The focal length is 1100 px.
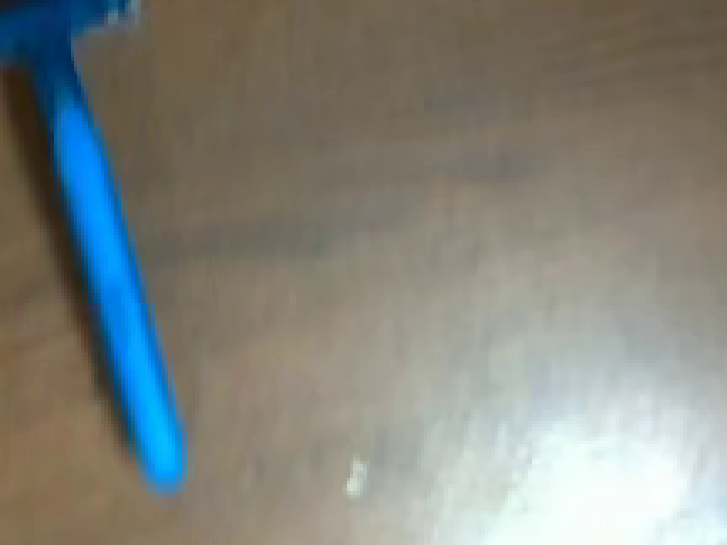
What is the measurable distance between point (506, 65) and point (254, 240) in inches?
2.76

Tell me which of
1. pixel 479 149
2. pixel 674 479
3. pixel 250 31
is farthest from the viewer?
pixel 674 479

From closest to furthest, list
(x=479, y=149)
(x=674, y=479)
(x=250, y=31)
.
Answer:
(x=250, y=31), (x=479, y=149), (x=674, y=479)

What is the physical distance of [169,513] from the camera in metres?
0.263

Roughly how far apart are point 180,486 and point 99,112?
0.092 meters

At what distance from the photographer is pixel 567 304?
28.3 cm

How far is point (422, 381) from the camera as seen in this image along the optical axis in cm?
27.6

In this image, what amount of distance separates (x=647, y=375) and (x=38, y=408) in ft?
0.493

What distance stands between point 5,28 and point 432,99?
0.099 metres

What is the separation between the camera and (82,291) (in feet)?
0.802

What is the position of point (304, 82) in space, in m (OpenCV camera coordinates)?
(-0.014, -0.043, 0.250)

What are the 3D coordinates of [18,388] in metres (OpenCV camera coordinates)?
(-0.080, 0.027, 0.244)

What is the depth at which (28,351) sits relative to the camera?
0.243 m

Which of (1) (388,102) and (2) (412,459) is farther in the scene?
(2) (412,459)

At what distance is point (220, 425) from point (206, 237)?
46 millimetres

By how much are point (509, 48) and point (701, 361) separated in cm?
9.4

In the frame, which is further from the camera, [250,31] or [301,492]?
[301,492]

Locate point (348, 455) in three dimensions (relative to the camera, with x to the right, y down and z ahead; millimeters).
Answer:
(-5, 45, 274)

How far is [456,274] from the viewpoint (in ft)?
0.893

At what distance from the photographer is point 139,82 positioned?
0.782 ft

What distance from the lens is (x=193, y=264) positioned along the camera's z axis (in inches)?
9.90

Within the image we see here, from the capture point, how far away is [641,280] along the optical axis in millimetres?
288
